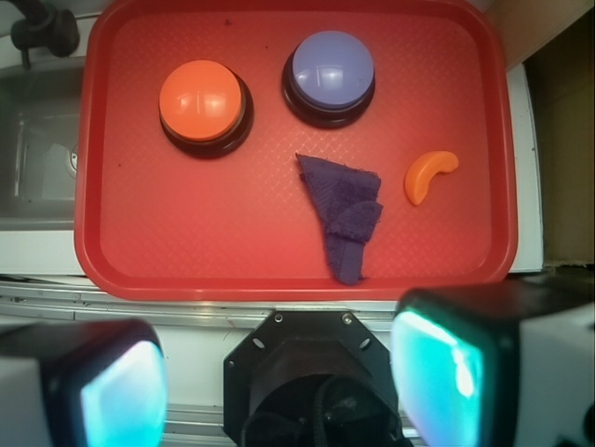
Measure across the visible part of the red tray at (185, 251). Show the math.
True span: about 42.6 cm
Opposite edges: (79, 150), (512, 150)
Span in the image = 512 - 79 = 433 px
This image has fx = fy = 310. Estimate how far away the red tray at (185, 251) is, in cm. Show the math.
Distance = focal length * true span / span in the image = 310 * 42.6 / 433 = 30.5 cm
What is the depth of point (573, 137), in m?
0.274
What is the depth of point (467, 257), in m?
0.297
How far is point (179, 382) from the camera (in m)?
0.301
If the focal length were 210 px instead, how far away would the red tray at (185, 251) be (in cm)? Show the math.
Distance = focal length * true span / span in the image = 210 * 42.6 / 433 = 20.7 cm
